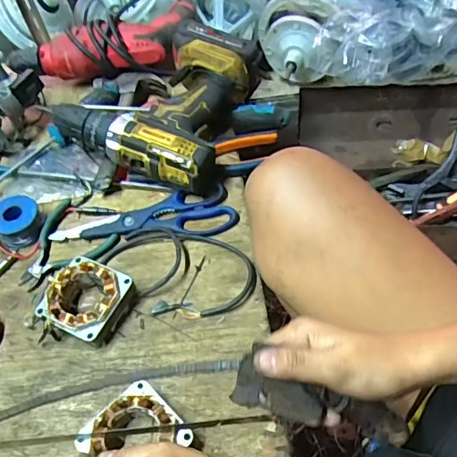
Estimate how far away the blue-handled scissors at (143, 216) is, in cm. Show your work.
Opposite edges: (50, 238), (232, 210)
Real size across the view ≈ 21.3 cm
Size in the image = sqrt((232 - 50)^2 + (238 - 210)^2) = 184 px
Focal length ≈ 480 px
Distance from the camera = focal length * real size / size in the image = 480 * 21.3 / 184 = 55.6 cm
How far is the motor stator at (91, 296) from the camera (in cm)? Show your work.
Opposite edges: (81, 256), (43, 339)
Real size across the view ≈ 9.2 cm
Size in the image = sqrt((81 - 43)^2 + (339 - 256)^2) = 91 px
Distance from the camera = focal length * real size / size in the image = 480 * 9.2 / 91 = 48.5 cm
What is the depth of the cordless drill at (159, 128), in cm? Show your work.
Opposite edges: (51, 108), (213, 181)
Real size across the view ≈ 22.4 cm
Size in the image = sqrt((213 - 51)^2 + (181 - 108)^2) = 178 px
Distance from the camera = focal length * real size / size in the image = 480 * 22.4 / 178 = 60.4 cm
